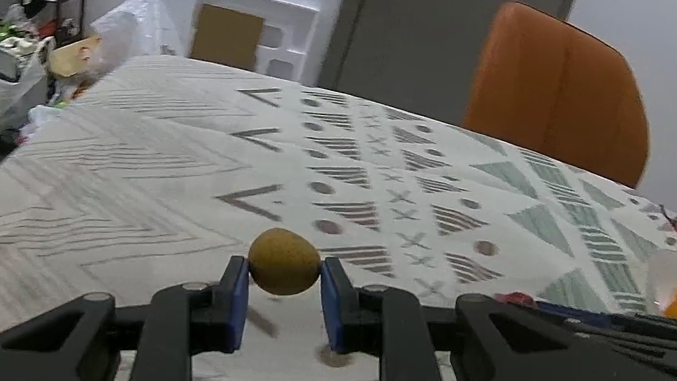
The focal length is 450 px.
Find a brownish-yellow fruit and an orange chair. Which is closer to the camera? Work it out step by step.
Brownish-yellow fruit: at (283, 261), depth ≈ 13.5 cm
Orange chair: at (558, 97), depth ≈ 73.5 cm
Compare the depths: 13.5 < 73.5
Answer: brownish-yellow fruit
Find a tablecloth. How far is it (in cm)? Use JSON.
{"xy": [147, 181], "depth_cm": 28.7}
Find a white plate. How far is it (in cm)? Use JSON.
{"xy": [667, 272], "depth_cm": 29.2}
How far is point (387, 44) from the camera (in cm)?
163.4
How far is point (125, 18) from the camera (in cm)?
142.8
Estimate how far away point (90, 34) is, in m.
1.657
